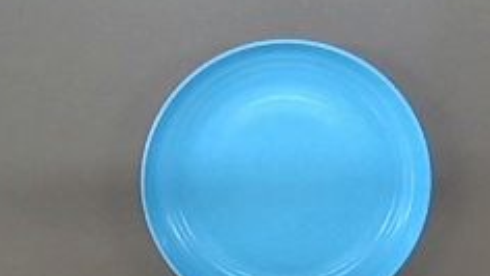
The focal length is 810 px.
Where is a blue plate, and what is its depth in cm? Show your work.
Position in the image: (285, 173)
Endpoints: (142, 180), (430, 180)
Apparent span = 430 - 142 = 288 px
Actual span ~ 19.6 cm
Depth = focal length * actual span / apparent span = 810 * 19.6 / 288 = 55.1 cm
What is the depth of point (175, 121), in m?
0.549
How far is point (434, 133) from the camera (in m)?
0.571
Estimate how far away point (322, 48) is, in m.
0.537
